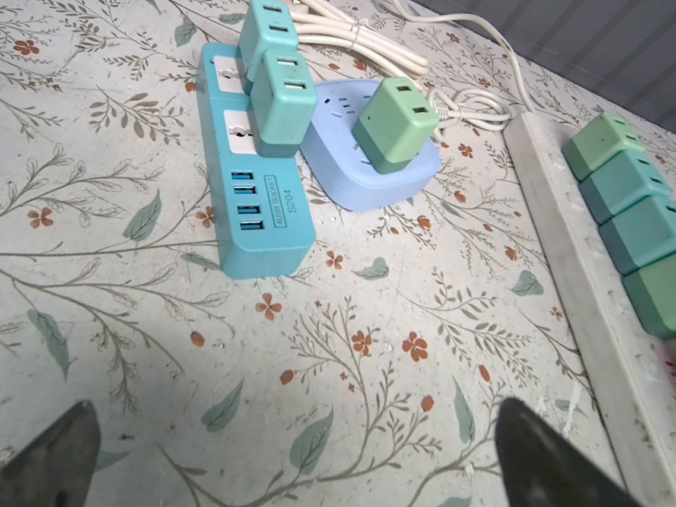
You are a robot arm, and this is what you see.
(1) If the plug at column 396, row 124's image x-coordinate (increasing rightward) were mistakenly reported using the light-blue cube socket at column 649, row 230's, would the value be too small or too large?
Solution: too large
(2) If the photo were cut along a vertical line running between the pale blue socket block at column 625, row 181 and the plug, which piece would hold the pale blue socket block at column 625, row 181, the left or right one?
Solution: right
(3) To slide the pale blue socket block at column 625, row 181 away from the centre of the photo, which side of it should I push, right or left?
Solution: left
(4) Left or right: which direction should I push the light-blue cube socket to close its gap with the photo's centre line?
Solution: left
(5) If y counts upward from the bottom of the image, does min(y of the light-blue cube socket, y of the plug) equal the y of the light-blue cube socket?
Solution: yes
